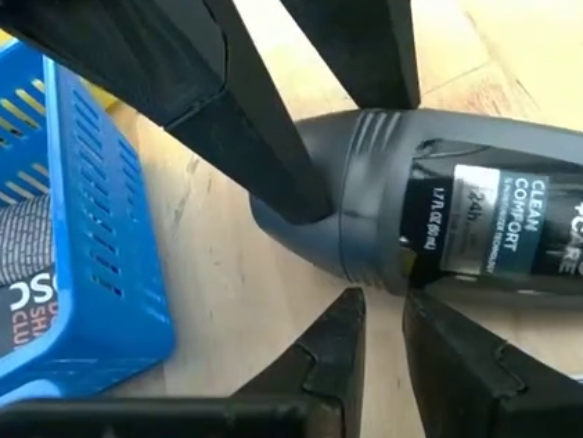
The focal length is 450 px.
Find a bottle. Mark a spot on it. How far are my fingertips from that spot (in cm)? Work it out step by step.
Where the fingertips would meet: pixel (380, 306), depth ≈ 10.9 cm
Bottle: pixel (503, 212), depth ≈ 9.5 cm
Ahead = object depth - fingertip depth = 9.5 - 10.9 = -1.4 cm
Right of the fingertips ≈ 2.4 cm
Down from the fingertips ≈ -2.2 cm
Straight-line distance = sqrt(ahead^2 + right^2 + down^2) = sqrt((-1.4)^2 + 2.4^2 + (-2.2)^2) = 3.5 cm
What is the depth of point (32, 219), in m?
0.168
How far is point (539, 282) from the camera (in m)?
0.097
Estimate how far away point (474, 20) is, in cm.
16.2
